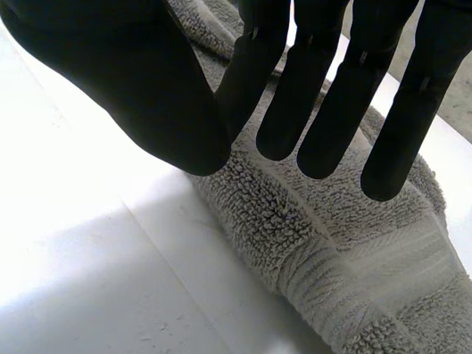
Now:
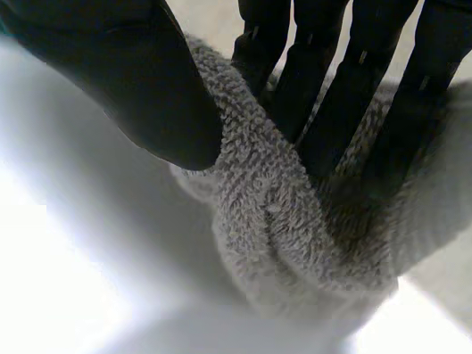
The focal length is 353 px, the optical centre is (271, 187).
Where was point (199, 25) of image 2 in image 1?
out of view
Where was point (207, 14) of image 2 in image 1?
out of view
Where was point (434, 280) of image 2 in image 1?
out of view
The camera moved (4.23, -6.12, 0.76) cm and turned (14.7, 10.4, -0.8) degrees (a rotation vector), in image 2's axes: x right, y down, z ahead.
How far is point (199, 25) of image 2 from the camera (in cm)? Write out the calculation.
Same point in image 1: out of view, so can't triangulate
Depth ~ 75.4 cm
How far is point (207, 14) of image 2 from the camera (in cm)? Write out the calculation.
Same point in image 1: out of view, so can't triangulate
Depth ~ 74.4 cm
